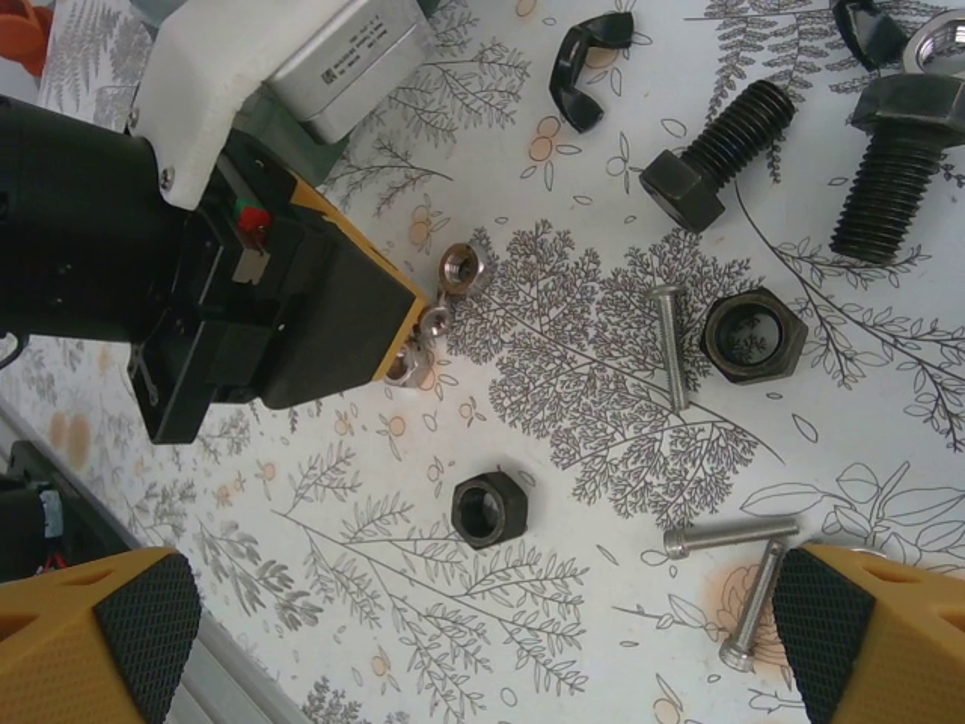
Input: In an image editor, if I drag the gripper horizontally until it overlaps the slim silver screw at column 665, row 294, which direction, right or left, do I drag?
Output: right
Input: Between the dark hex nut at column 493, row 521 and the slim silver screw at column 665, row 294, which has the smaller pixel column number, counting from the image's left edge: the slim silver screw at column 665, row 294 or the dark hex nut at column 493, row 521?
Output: the dark hex nut
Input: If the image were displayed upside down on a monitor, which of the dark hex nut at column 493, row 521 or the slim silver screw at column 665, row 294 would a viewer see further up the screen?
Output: the dark hex nut
